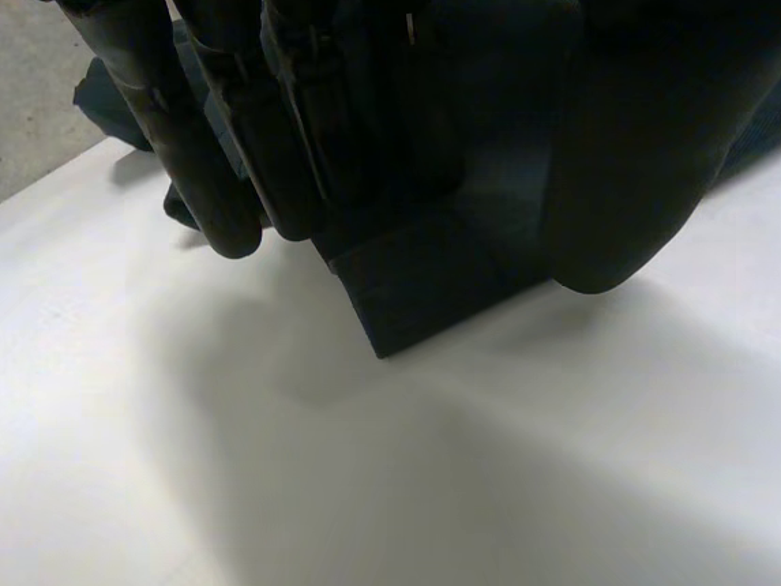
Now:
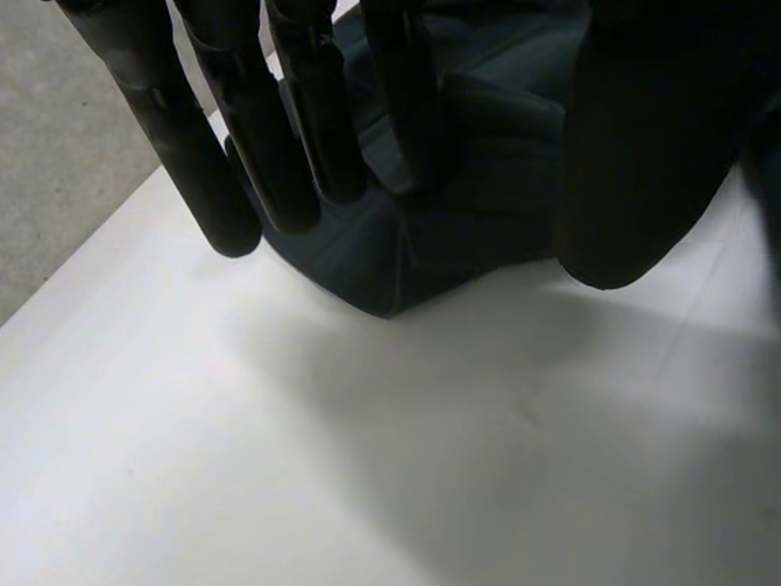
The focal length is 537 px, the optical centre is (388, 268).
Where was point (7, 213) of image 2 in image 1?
out of view
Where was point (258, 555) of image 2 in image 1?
[164, 351]
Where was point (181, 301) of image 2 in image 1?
[134, 206]
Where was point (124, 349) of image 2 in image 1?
[70, 239]
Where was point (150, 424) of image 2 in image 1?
[84, 283]
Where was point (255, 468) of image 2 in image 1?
[176, 299]
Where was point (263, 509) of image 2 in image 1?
[177, 323]
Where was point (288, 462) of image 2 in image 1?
[206, 294]
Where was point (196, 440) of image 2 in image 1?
[126, 289]
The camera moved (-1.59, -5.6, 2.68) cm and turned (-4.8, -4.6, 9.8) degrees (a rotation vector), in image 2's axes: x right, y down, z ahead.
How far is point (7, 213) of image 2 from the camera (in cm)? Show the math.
Same point in image 1: out of view, so can't triangulate
Depth ~ 48.4 cm
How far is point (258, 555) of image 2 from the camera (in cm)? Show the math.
Same point in image 1: (164, 351)
Lens distortion: small
With the camera's turn undone = (164, 351) rotated by (4.8, 4.6, -9.8) degrees = (228, 336)
Parallax in y = 336 - 555 = -219 px
Pixels from centre = 336 - 268 = 68 px
Depth = (focal length * move down - pixels from centre * move ahead) / parallax = (537 * (-5.6) - 68 * 2.68) / (-219) = (-3007.2 - 182.24) / (-219) = -3189.44 / (-219) = 14.6 cm
